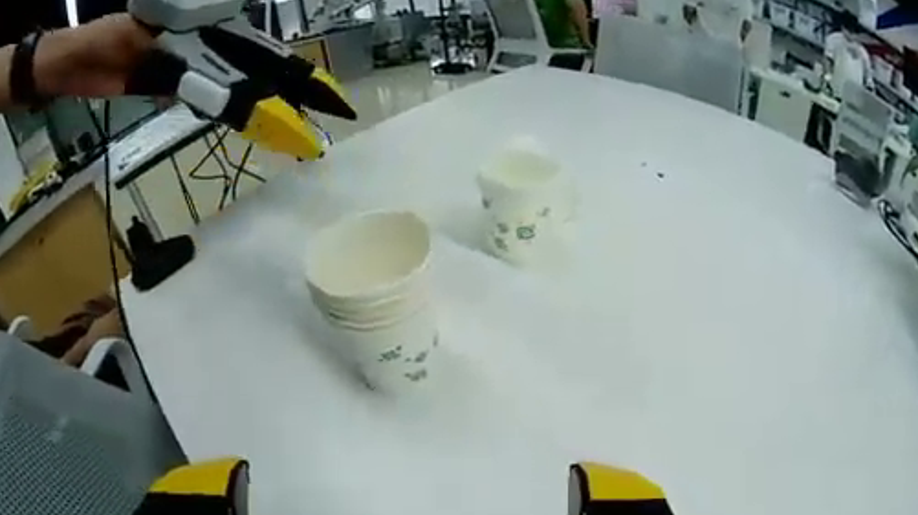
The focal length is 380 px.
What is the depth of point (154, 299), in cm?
39.3
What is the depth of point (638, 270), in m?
0.313
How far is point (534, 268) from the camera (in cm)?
33.8
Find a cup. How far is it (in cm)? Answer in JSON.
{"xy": [369, 259], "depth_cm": 23.3}
